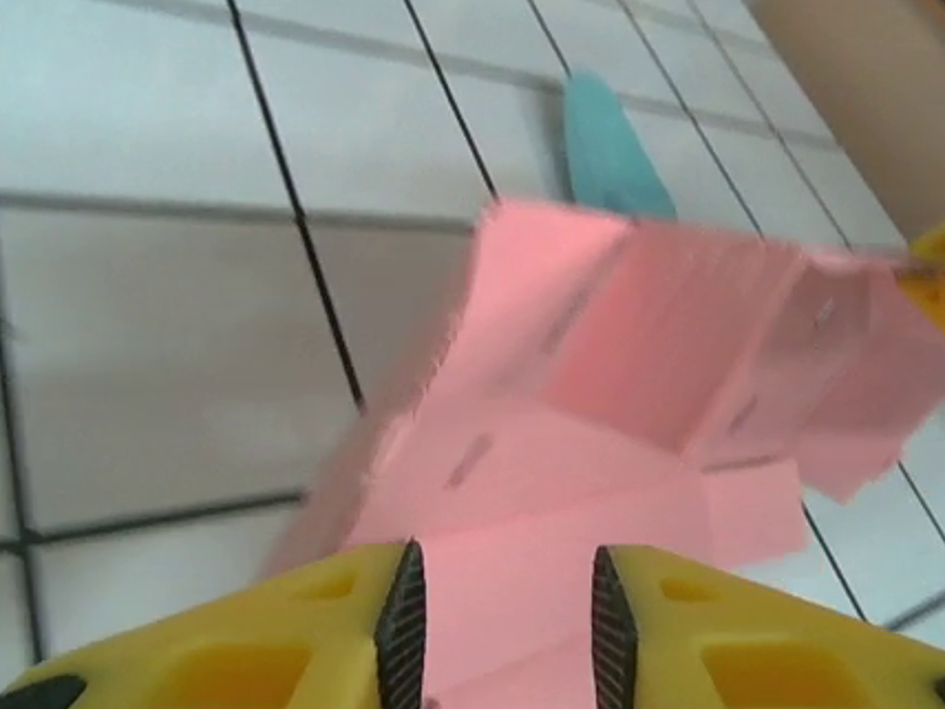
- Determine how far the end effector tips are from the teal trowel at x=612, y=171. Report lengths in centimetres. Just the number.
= 34.5
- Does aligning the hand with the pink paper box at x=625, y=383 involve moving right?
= yep
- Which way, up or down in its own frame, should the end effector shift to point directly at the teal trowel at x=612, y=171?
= down
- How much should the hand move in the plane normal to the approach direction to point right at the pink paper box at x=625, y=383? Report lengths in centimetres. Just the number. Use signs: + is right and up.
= [2.7, -3.7]
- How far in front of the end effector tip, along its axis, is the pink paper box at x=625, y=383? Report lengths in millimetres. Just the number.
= 94
